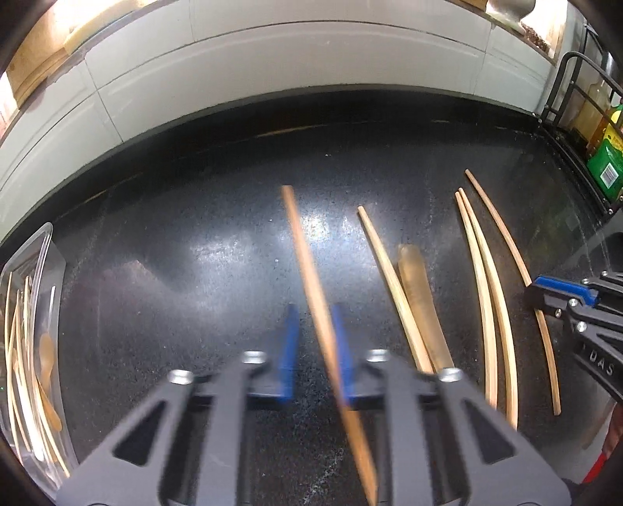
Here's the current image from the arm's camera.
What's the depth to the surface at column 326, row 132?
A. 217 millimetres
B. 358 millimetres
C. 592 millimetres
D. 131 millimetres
A
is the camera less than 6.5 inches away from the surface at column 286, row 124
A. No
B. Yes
A
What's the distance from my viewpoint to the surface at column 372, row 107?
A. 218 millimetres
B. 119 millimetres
A
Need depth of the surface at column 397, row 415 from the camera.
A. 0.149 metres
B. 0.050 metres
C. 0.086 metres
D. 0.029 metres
B
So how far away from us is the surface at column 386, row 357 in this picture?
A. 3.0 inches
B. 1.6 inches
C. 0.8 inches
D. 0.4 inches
A
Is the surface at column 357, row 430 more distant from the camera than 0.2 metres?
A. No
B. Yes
A
